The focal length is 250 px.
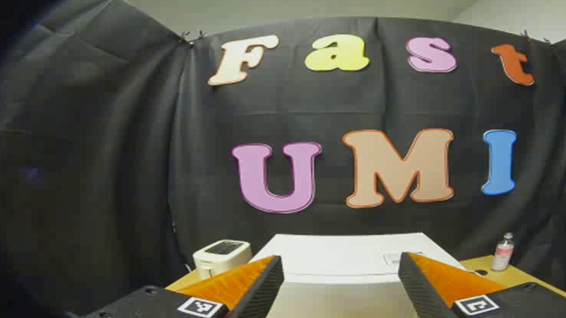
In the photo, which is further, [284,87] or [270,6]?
[270,6]

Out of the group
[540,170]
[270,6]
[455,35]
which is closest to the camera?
[540,170]

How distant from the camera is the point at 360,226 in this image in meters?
0.70

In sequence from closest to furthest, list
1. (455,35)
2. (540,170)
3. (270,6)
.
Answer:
(540,170)
(455,35)
(270,6)

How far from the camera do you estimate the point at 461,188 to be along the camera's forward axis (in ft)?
1.98

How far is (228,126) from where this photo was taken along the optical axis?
0.81 meters

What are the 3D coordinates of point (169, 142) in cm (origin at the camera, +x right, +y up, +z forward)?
(-45.1, 7.3, 89.0)

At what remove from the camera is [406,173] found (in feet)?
2.17

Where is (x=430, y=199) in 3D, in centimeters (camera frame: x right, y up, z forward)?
(44.5, -14.5, 64.0)

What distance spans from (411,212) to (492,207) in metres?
0.29

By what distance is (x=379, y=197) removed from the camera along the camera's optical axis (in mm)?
677

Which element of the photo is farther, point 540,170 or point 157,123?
point 157,123

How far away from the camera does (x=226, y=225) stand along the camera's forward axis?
80.9 centimetres

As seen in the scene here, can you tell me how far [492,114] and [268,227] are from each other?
33.82 inches

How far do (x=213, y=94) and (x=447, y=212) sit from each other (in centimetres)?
91.5

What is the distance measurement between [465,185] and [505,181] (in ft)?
0.51

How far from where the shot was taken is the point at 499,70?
55.2 cm

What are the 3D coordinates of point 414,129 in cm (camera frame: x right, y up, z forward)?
(38.9, 10.4, 65.2)

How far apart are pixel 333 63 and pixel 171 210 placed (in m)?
0.83

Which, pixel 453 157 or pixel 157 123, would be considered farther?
pixel 157 123

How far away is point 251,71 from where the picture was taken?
0.80 metres

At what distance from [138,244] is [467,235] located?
45.86 inches

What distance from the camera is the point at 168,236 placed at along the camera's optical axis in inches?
34.07
